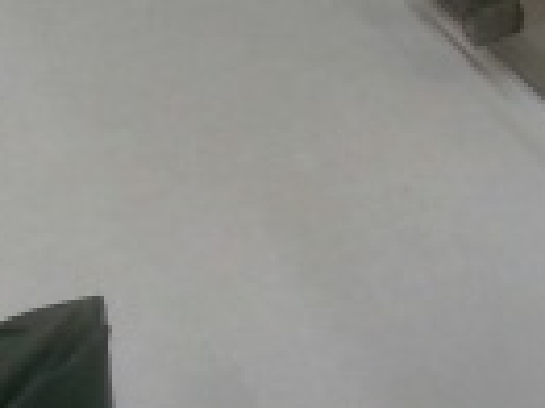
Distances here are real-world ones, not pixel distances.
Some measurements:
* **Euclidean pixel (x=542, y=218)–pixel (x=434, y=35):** 62 millimeters.
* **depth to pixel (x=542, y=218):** 179 millimeters.
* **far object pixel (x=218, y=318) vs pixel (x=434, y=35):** Pixel (x=434, y=35).
